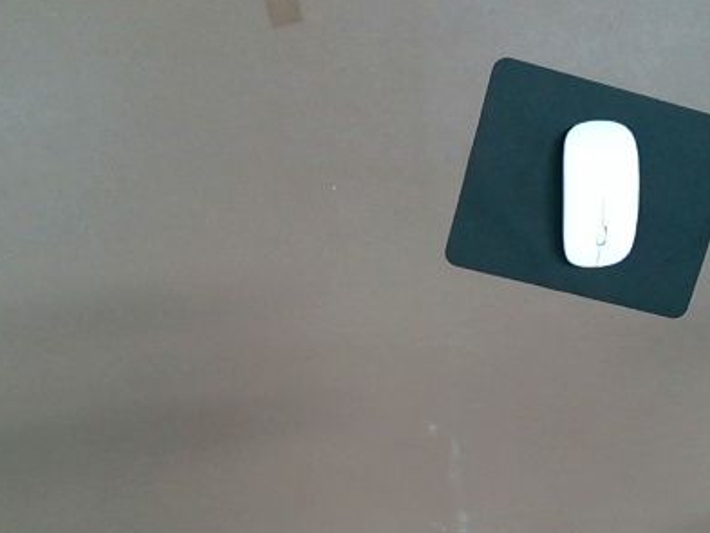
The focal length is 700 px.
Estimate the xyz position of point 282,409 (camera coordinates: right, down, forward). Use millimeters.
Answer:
(-59, 118, 577)

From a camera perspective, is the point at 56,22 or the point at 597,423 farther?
the point at 597,423

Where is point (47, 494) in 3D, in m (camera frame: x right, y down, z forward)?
(-0.256, 0.191, 0.590)

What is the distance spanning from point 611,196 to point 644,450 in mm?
225

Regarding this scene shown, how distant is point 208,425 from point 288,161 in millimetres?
225

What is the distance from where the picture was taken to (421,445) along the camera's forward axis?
1.908ft

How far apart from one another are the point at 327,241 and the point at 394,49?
0.504ft

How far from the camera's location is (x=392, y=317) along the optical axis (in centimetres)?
56.4

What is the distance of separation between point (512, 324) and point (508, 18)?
0.777ft

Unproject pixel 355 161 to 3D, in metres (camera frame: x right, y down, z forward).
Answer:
(0.001, -0.080, 0.545)

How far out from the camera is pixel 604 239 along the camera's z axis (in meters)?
0.539

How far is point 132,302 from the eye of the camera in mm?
564

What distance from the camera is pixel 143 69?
1.759ft

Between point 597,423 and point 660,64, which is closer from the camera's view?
point 660,64

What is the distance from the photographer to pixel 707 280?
1.831ft

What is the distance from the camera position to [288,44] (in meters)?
0.532

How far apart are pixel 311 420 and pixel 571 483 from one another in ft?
0.759

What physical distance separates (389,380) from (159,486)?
0.698 feet

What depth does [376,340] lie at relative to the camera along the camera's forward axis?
0.567 m

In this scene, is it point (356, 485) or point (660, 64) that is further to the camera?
point (356, 485)

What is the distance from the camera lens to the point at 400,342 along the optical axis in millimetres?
568
